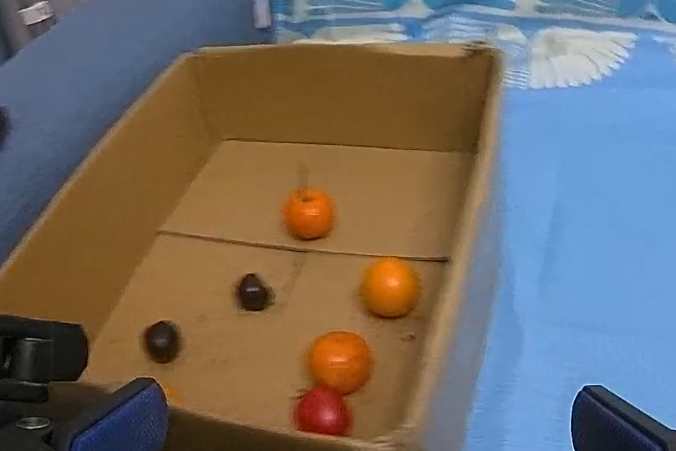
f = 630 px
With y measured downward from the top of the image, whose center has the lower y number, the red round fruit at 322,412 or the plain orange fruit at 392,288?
the plain orange fruit
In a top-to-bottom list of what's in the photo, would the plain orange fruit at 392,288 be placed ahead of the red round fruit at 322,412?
yes
